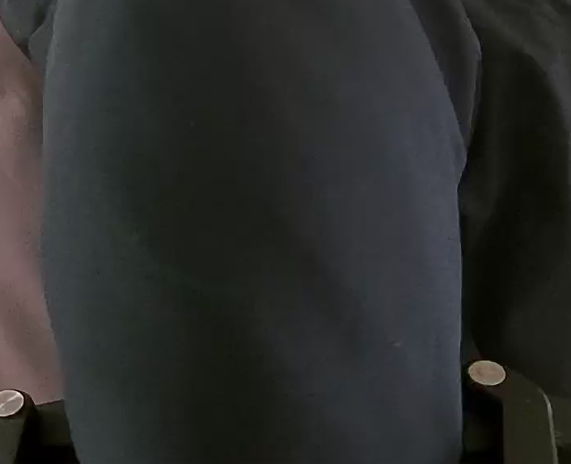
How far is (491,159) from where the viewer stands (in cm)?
14.3

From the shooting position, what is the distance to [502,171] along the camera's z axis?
0.468 feet

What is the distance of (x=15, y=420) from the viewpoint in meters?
0.07

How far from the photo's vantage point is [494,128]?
0.14 meters

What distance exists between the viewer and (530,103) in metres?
0.14

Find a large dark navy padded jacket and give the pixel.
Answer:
(251,169)

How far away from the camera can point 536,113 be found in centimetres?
14.2
